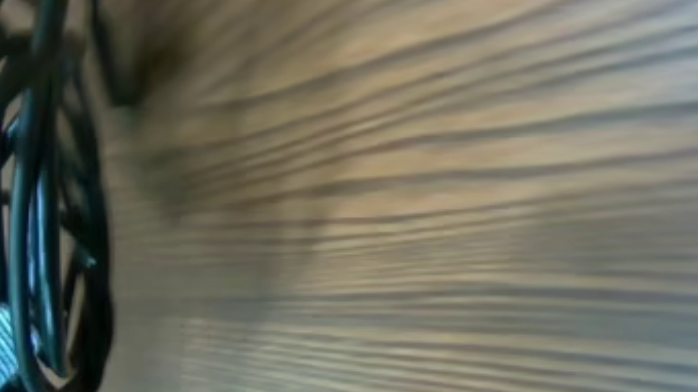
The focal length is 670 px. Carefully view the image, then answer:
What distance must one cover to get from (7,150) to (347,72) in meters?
0.088

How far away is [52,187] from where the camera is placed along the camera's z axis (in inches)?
5.83

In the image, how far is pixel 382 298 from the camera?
197 millimetres

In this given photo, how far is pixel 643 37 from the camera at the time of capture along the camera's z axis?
5.07 inches

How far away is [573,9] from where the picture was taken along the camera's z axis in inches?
5.37

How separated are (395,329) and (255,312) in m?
0.070

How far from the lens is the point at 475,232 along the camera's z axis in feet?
0.549

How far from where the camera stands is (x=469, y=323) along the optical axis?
0.578ft

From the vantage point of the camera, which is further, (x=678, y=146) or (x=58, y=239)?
(x=58, y=239)

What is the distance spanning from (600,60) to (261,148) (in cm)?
11.2

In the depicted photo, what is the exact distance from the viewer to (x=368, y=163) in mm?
186

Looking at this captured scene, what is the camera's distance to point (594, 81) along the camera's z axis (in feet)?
0.450

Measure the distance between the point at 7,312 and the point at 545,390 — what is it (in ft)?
0.432

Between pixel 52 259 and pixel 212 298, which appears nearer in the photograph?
pixel 52 259

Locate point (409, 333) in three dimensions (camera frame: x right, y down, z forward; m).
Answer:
(0.017, 0.040, 0.192)

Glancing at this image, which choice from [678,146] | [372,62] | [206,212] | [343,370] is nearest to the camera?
[678,146]

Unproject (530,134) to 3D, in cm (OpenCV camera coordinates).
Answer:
(3.9, -1.3, 15.0)

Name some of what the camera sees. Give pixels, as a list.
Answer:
- cables (33,224)
